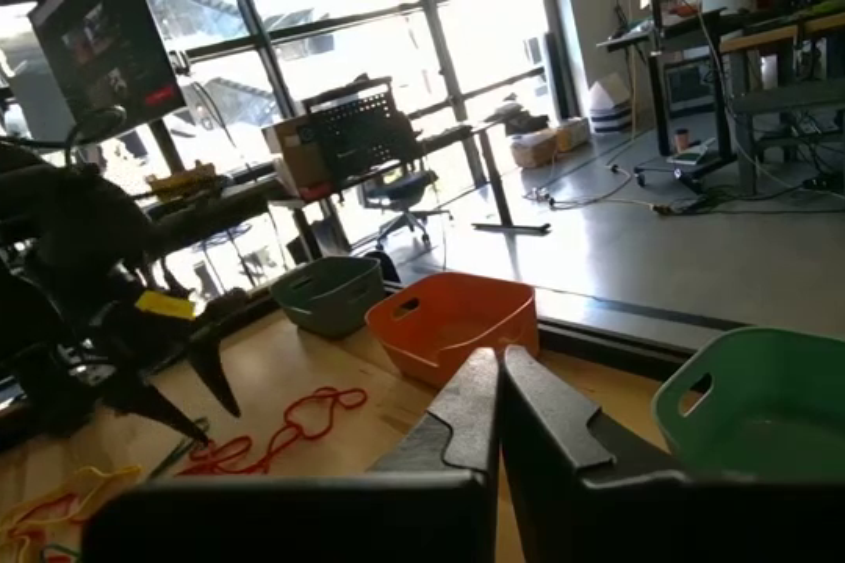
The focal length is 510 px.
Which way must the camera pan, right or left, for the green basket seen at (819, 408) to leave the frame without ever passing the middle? left
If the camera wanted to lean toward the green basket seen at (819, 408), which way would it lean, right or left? right
